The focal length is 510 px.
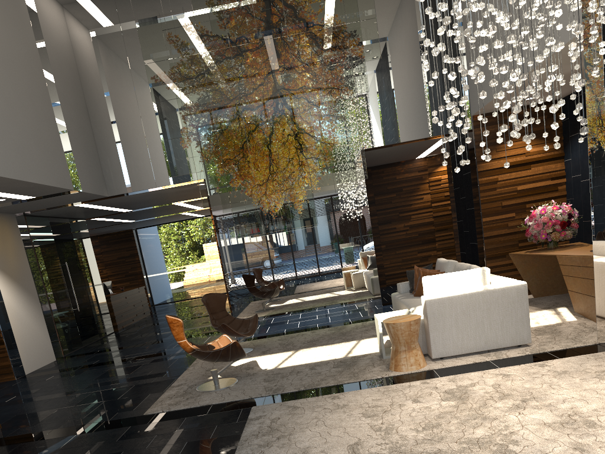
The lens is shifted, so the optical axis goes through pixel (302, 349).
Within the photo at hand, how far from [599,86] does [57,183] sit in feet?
22.4

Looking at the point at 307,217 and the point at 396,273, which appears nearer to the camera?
the point at 307,217

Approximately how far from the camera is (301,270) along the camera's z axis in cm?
943

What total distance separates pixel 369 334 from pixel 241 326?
1886 mm

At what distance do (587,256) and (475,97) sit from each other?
298 centimetres

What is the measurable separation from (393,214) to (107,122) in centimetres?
640

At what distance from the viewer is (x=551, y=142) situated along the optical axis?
7.58 metres

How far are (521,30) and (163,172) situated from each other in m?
7.39

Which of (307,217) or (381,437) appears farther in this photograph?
(307,217)

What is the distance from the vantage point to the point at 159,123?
26.5 feet

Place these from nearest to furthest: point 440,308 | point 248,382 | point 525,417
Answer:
point 525,417 → point 440,308 → point 248,382

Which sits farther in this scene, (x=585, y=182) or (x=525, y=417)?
(x=585, y=182)

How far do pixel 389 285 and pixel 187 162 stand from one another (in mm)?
5934

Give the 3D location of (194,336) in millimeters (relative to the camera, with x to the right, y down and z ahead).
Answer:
(-2086, -248, 9857)

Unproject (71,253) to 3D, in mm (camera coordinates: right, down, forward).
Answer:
(-5103, -2107, 11240)

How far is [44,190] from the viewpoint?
750 cm

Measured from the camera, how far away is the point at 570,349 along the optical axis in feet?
16.4

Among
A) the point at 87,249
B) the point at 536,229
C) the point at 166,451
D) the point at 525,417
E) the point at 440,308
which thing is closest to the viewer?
the point at 525,417

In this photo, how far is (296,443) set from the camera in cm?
384

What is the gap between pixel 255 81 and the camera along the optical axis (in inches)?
311

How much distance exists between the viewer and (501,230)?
7867 millimetres

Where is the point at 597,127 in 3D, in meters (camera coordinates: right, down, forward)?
(2.55, -1.92, 4.41)

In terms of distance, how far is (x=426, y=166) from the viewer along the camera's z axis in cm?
1175
